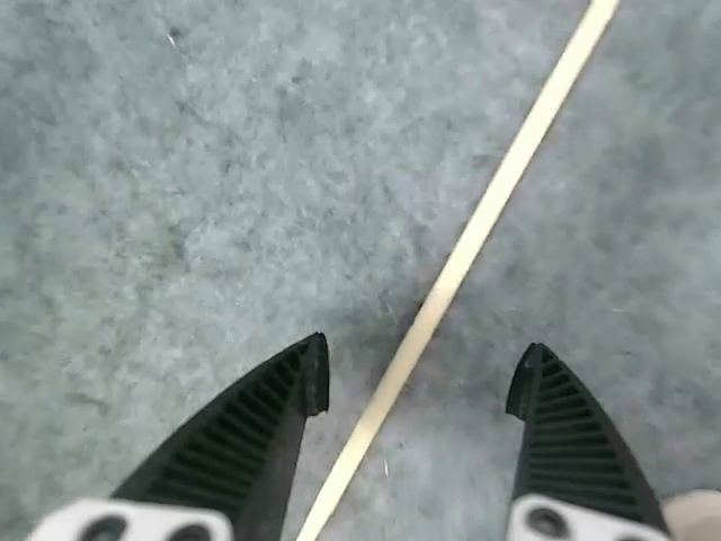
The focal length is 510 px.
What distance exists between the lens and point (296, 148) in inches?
5.57

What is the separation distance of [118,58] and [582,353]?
15.4 cm

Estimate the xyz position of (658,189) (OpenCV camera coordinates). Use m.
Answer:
(0.085, -0.021, 0.144)

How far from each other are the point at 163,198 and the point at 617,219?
0.128 meters

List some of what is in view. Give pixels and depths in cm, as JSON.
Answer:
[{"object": "wooden chopstick", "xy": [508, 170], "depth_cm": 14.3}]

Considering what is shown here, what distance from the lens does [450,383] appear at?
14.9 centimetres

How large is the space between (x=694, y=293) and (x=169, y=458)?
0.146 m

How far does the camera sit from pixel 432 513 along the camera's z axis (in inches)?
6.13

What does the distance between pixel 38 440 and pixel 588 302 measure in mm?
170

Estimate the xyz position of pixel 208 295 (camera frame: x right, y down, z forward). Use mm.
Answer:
(-42, 9, 148)

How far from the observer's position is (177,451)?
3.51 inches

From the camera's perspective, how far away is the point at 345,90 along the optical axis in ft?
0.456

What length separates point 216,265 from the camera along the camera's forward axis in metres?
0.147

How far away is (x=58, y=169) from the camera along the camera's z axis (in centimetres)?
14.4

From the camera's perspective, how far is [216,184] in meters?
0.144
